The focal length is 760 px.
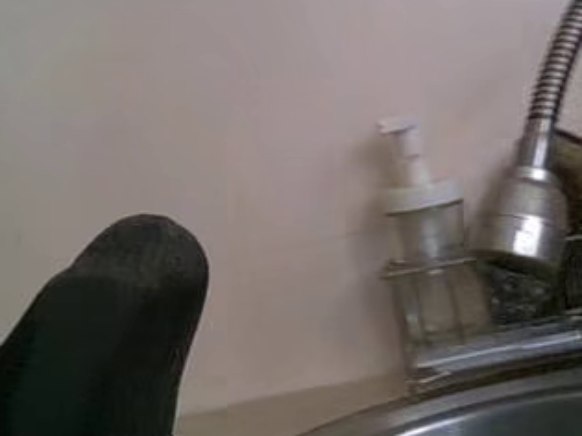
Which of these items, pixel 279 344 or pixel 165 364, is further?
pixel 279 344

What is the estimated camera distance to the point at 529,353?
0.470 meters

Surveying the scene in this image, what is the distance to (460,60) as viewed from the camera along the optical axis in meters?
0.538

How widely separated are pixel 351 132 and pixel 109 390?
0.500 metres

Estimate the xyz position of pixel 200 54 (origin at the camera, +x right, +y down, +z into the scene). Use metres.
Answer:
(-0.071, -0.128, 0.586)

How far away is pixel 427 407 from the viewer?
47.1 cm

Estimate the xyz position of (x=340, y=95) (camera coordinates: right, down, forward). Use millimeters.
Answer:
(37, -93, 561)

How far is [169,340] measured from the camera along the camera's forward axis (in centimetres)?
9.2

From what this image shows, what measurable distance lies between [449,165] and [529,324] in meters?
0.129

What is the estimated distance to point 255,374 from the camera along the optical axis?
0.594m

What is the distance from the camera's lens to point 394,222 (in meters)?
0.520

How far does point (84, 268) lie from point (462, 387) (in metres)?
0.424

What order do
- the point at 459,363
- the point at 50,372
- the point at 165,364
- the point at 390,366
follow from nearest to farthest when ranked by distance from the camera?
the point at 50,372, the point at 165,364, the point at 459,363, the point at 390,366

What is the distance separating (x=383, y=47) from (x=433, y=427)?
0.892 ft

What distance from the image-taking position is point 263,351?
1.939 ft

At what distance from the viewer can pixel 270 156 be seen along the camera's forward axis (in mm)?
577

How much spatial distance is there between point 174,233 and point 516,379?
0.413 m

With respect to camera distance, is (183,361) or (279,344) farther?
(279,344)

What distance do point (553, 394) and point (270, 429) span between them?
0.618 feet

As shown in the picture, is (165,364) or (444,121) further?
(444,121)

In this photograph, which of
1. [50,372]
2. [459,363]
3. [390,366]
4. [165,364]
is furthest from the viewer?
[390,366]

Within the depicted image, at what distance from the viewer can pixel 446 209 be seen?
0.505m

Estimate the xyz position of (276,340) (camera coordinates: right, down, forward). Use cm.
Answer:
(-1.1, 9.4, 58.8)
